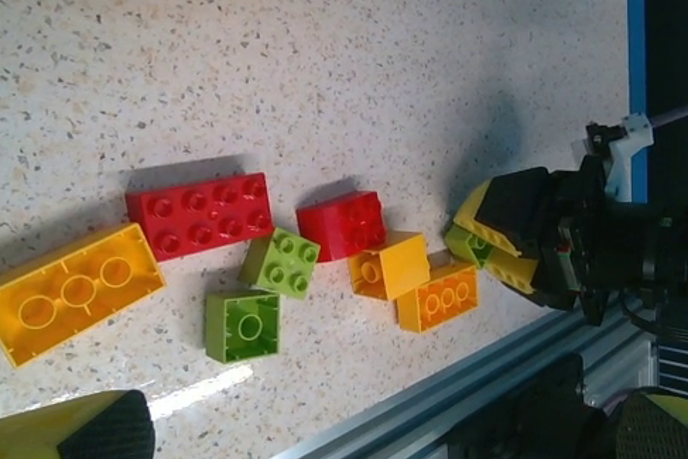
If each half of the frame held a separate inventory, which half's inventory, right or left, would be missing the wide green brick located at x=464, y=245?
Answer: left
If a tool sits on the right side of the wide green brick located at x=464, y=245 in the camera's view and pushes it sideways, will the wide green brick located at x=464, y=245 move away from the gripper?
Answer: no
